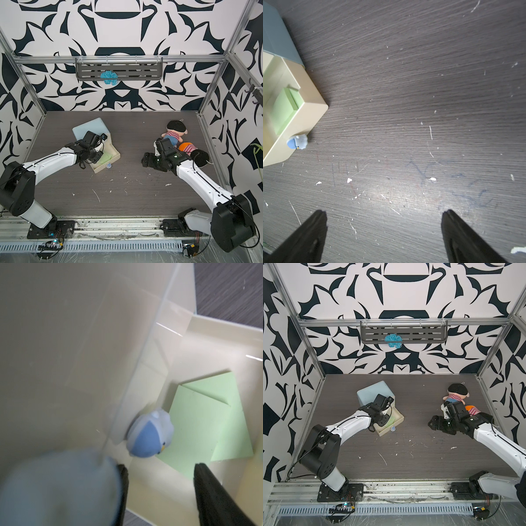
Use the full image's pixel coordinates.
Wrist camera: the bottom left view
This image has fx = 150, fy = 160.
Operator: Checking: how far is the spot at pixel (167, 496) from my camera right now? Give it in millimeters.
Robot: 160 mm
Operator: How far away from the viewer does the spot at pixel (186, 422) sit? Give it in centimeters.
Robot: 14.0 cm
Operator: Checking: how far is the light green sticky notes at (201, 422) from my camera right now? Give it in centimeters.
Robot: 13.3 cm
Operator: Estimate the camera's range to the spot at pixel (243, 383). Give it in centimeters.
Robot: 12.9 cm
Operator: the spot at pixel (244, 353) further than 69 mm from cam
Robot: yep
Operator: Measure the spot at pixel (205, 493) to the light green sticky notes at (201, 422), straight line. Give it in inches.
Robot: 2.9 in
